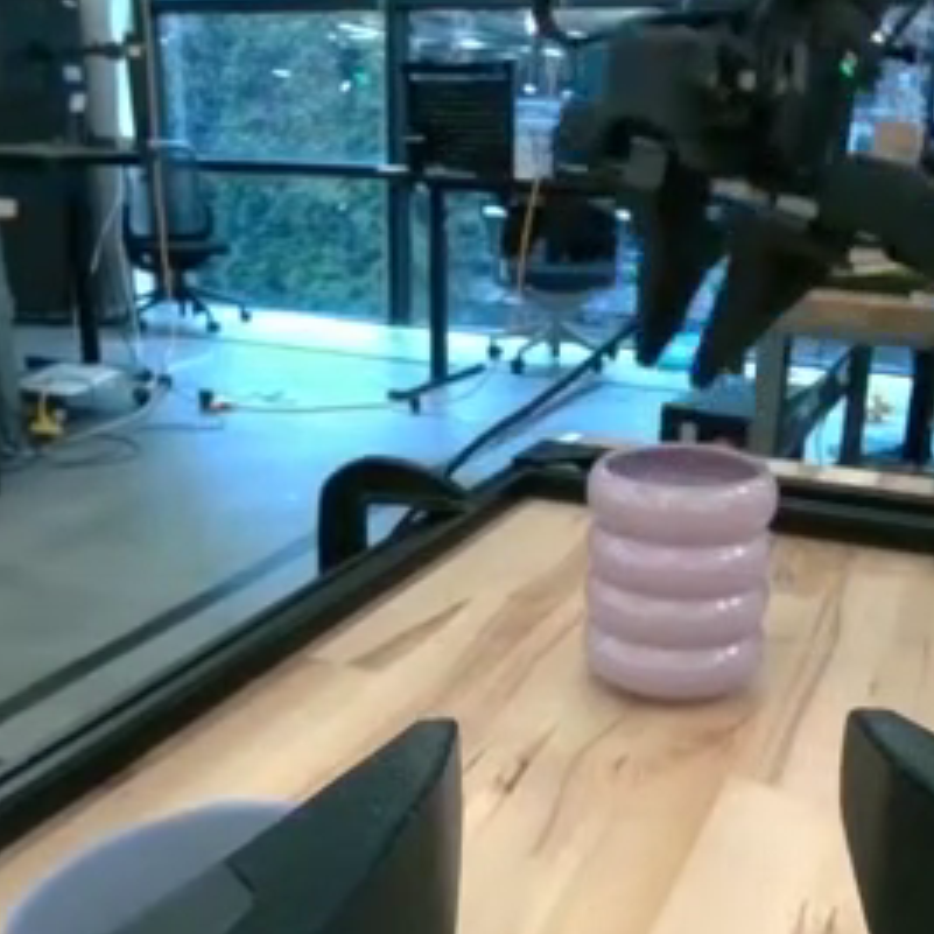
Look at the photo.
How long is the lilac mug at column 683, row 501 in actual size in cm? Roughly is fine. 12
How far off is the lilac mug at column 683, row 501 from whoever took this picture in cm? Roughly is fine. 51
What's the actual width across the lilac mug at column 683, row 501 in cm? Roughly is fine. 8
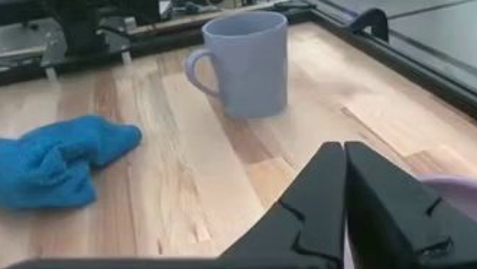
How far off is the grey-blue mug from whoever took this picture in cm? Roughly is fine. 48
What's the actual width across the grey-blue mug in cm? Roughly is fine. 10
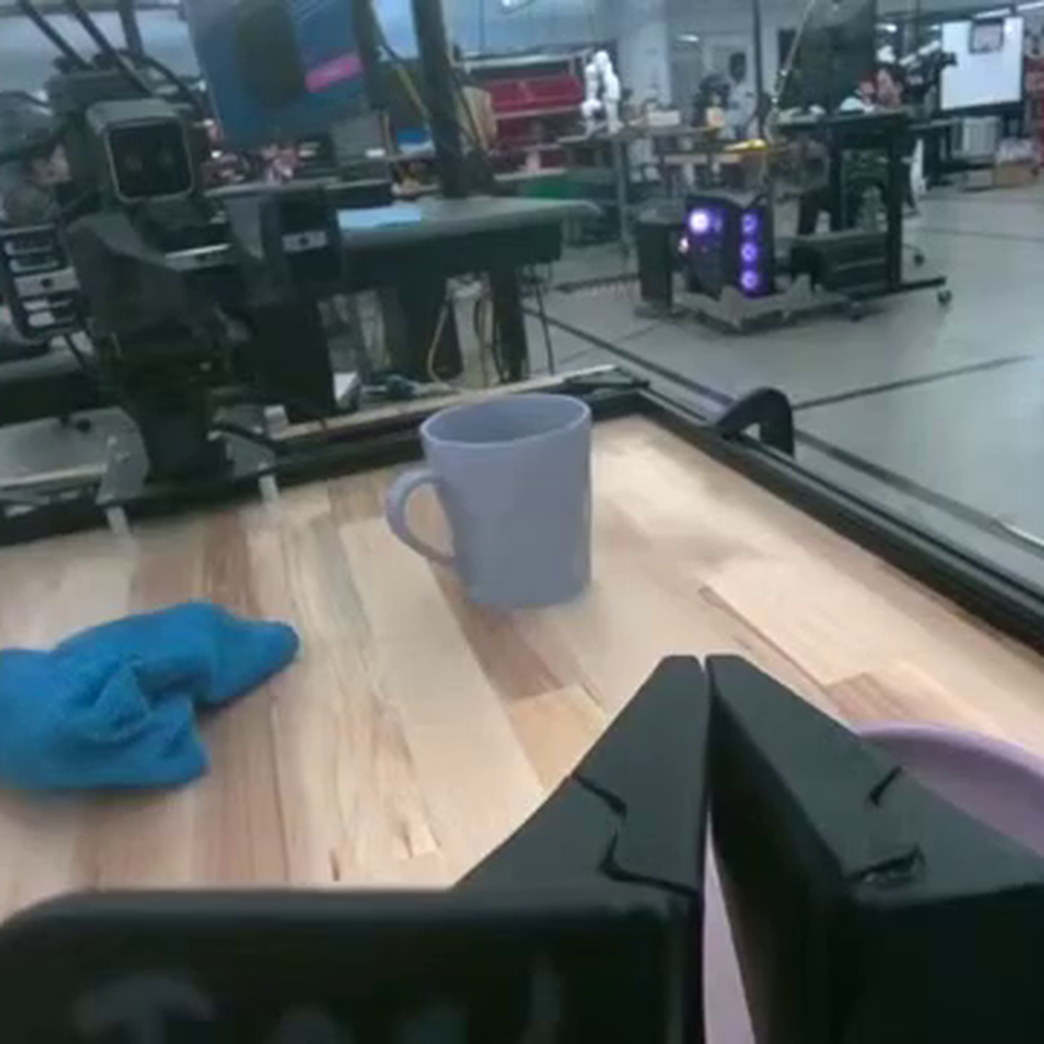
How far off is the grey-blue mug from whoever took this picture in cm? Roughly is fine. 46
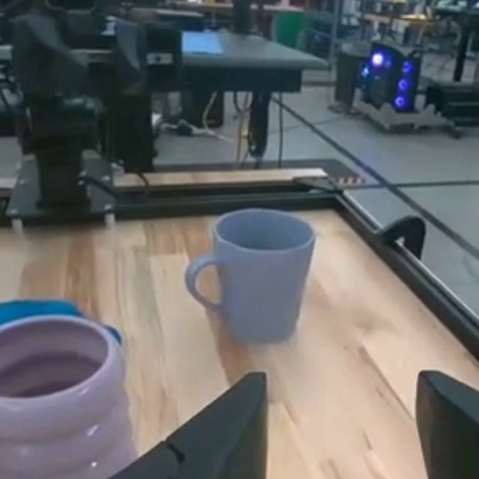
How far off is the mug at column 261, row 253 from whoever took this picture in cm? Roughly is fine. 43
